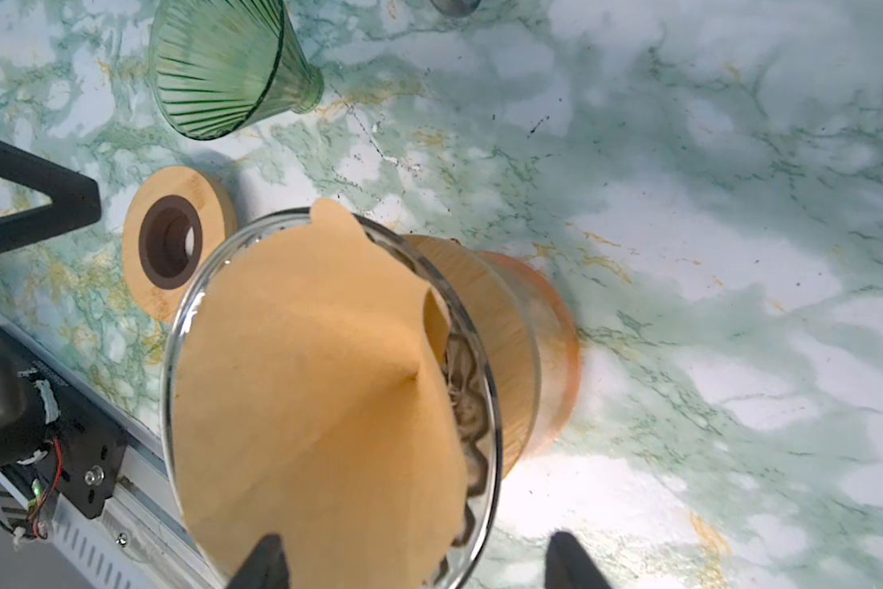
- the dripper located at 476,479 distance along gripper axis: 0.03 metres
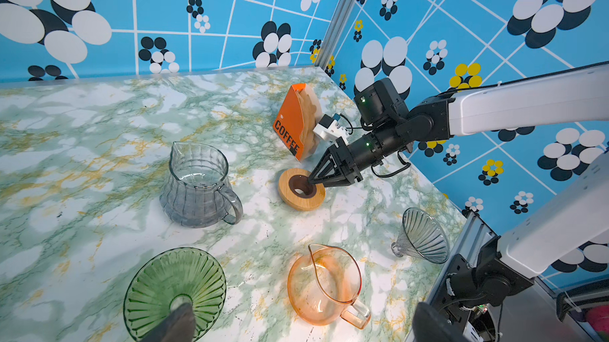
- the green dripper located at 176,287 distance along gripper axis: 0.15 metres
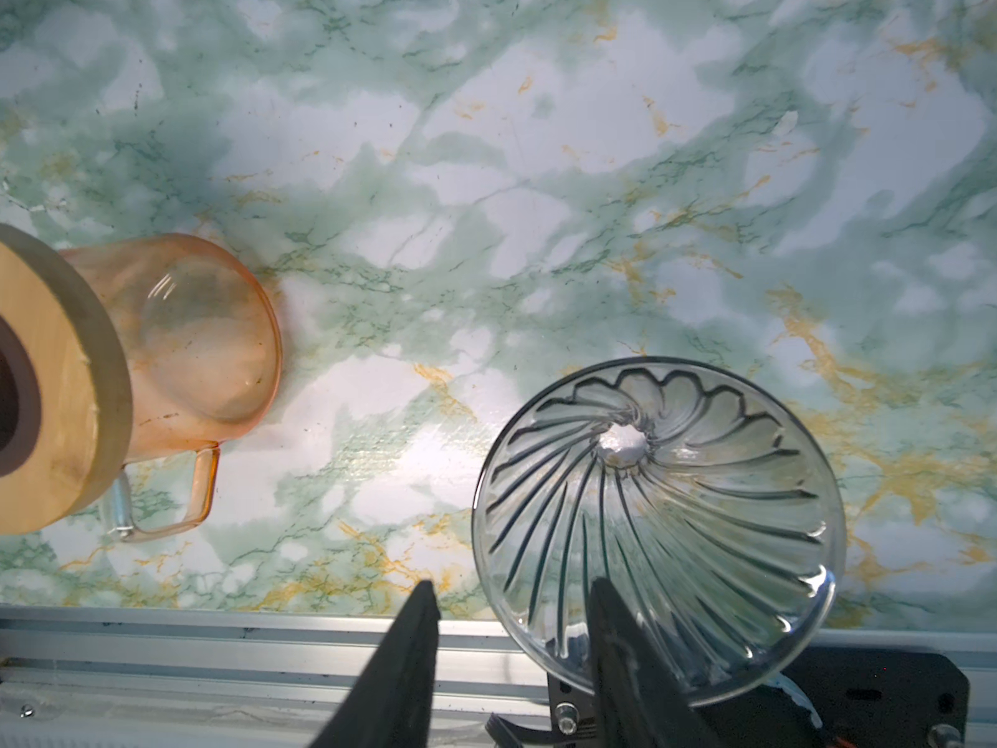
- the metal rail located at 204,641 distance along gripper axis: 0.11 metres
